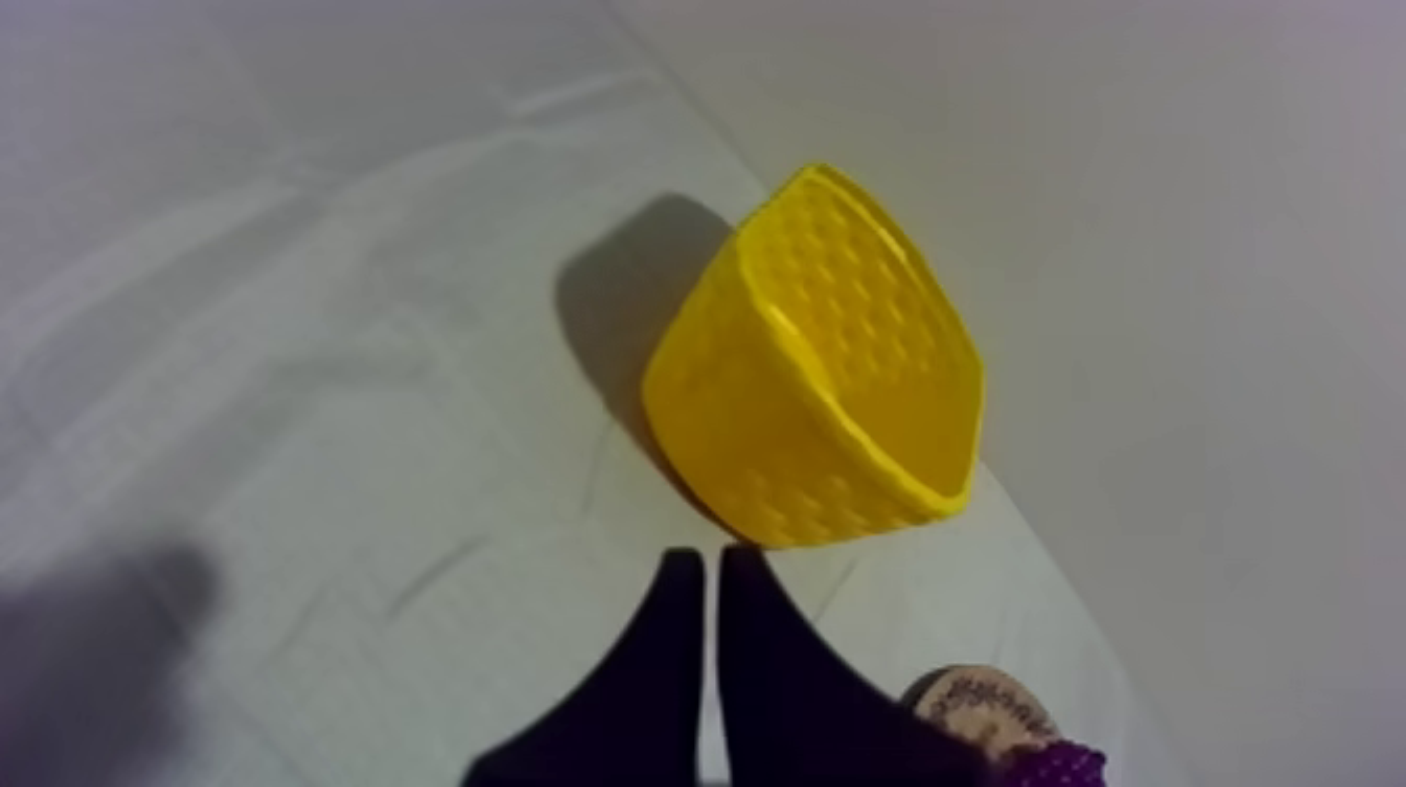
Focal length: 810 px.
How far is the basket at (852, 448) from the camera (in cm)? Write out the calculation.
Real size ≈ 17.0 cm
Edges: (710, 264), (936, 518)
Apparent size = √((936 − 710)² + (518 − 264)²) = 340 px
Distance from the camera = focal length × real size ÷ apparent size = 810 × 17.0 ÷ 340 = 40.5 cm
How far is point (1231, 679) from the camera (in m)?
0.765
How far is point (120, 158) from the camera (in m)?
0.280
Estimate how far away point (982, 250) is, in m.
0.678
